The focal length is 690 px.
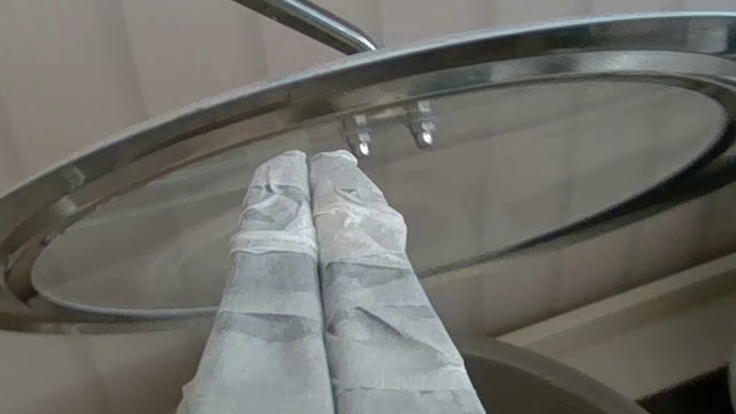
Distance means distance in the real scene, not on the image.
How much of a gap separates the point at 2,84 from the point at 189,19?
0.103m

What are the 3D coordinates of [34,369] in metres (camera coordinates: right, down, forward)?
(-0.215, 0.106, 0.418)

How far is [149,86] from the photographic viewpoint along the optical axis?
14.41 inches

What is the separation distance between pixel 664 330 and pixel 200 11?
1.374 feet

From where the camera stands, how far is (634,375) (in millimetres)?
532

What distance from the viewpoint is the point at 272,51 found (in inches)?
15.33

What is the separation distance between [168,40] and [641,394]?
40.1 centimetres

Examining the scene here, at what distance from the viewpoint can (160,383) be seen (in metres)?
0.467

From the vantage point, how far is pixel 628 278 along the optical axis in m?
0.594

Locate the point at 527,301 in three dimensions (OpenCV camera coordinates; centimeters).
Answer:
(11.9, 7.3, 56.0)

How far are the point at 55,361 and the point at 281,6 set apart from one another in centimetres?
34.1

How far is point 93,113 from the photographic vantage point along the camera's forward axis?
1.177 ft

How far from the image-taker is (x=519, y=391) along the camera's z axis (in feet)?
1.393

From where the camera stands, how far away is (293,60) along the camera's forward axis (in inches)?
15.64

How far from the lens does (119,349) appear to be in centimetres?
43.9

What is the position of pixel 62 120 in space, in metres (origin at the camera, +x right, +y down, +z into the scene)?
(-0.164, -0.047, 0.353)
